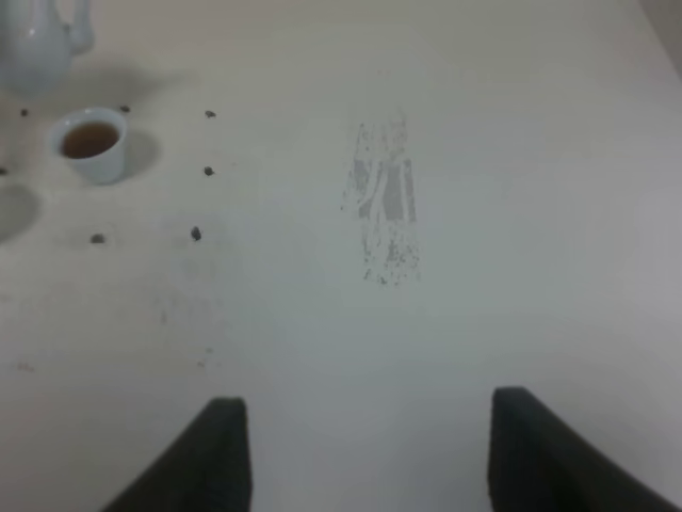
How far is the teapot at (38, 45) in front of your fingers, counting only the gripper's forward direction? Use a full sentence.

In the pointing direction, the distance still to close between the jaws and the teapot at (38, 45) is 0.368 m.

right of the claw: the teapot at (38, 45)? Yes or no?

No.

